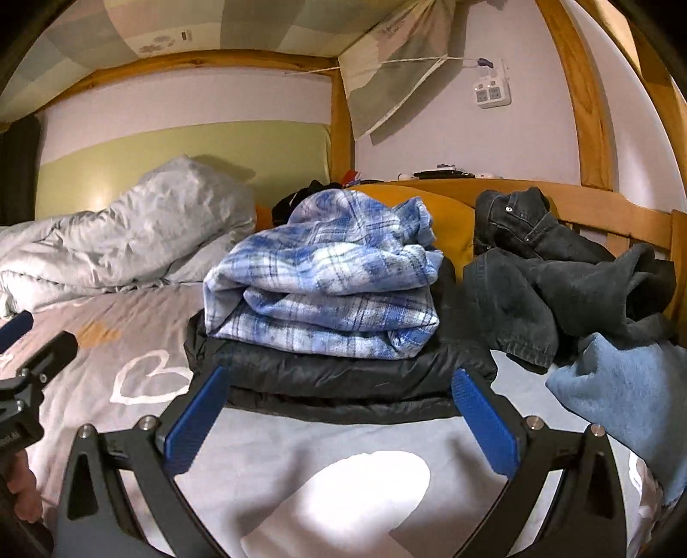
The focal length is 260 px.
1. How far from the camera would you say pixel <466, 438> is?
16.1 cm
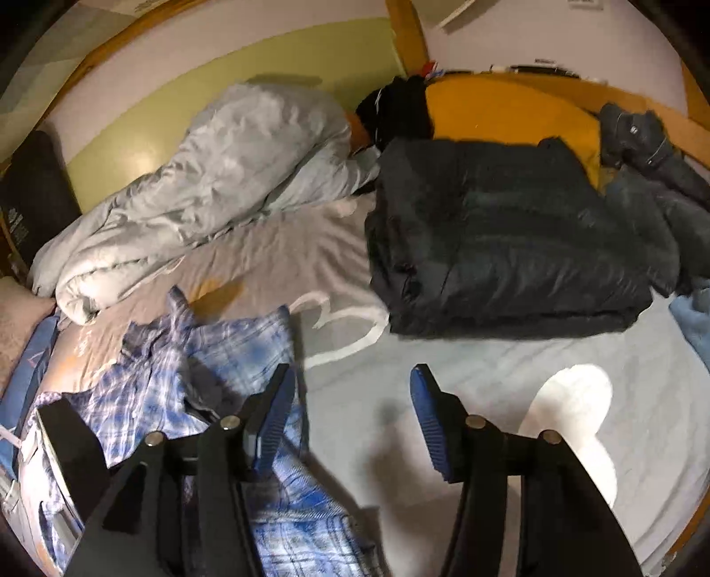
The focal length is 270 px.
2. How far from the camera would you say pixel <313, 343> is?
29.1 cm
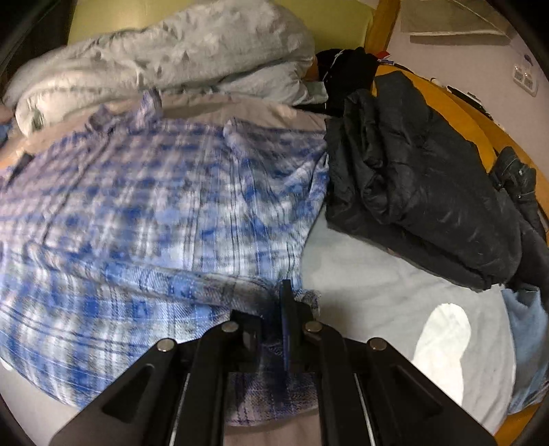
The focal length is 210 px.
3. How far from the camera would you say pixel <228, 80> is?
43.8 cm
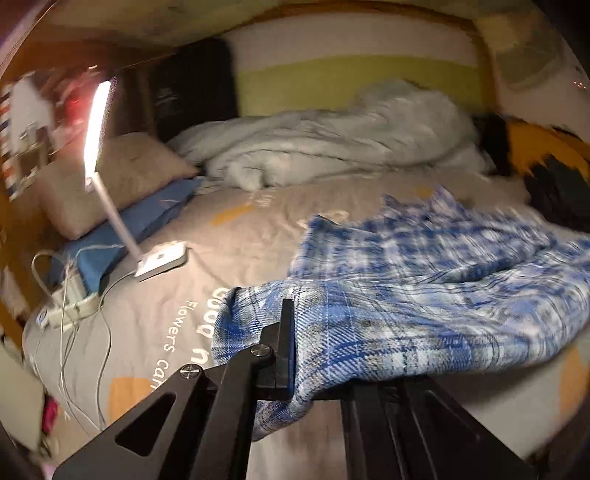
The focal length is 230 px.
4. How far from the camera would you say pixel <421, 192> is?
56.3 cm
